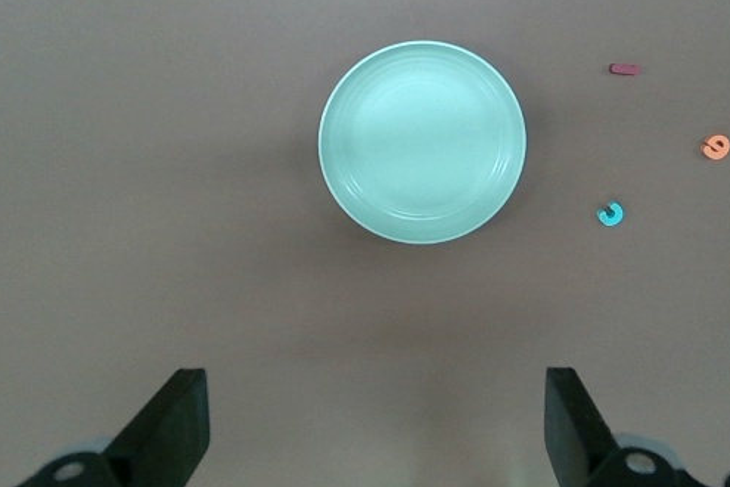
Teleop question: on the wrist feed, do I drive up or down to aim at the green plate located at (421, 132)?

Up

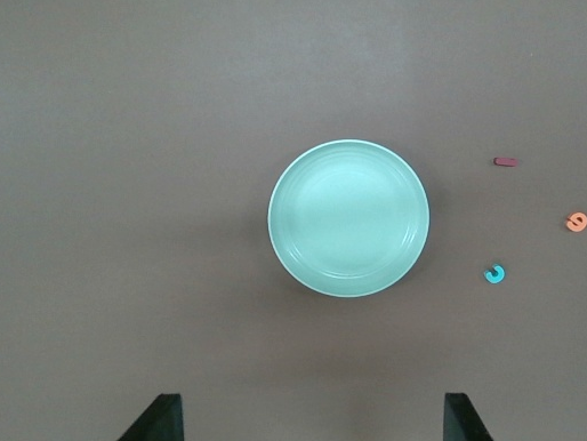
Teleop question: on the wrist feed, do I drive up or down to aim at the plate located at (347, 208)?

Up

